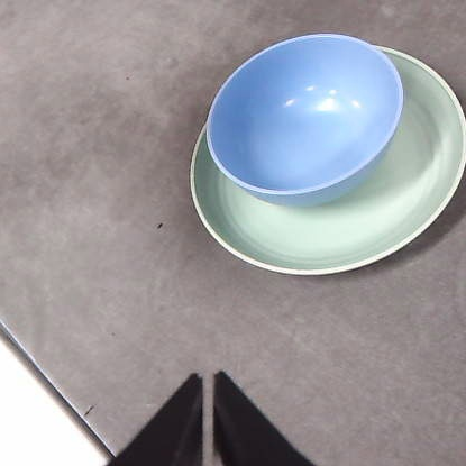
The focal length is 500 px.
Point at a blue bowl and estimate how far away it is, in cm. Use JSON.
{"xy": [302, 120], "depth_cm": 40.6}
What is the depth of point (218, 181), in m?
0.42
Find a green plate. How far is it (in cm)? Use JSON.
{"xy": [345, 235], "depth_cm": 36.5}
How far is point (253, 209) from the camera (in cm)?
39.9
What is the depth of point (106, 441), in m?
0.37
